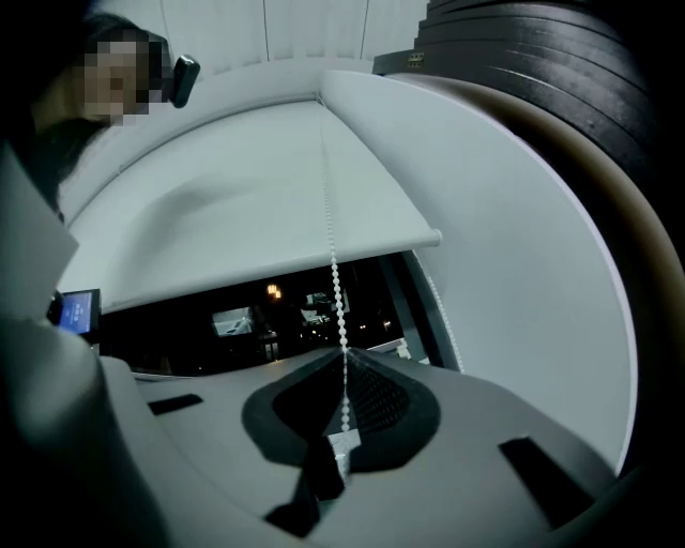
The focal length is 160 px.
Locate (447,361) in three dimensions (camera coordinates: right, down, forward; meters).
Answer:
(0.177, 0.155, 0.226)

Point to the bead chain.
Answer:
(336, 279)

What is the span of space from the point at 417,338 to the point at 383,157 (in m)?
0.408

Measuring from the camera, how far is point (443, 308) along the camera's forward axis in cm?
25.1

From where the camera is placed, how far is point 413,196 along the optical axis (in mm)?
279

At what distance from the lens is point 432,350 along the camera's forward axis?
247mm

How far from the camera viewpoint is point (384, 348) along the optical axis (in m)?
0.262

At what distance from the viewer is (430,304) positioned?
0.267 m

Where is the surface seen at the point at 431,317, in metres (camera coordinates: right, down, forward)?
(0.155, 0.083, 0.258)

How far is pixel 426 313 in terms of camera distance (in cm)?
26.4

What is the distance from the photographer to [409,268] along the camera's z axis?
0.300 metres

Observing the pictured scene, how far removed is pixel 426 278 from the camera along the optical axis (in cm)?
28.7

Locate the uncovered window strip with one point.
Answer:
(214,322)
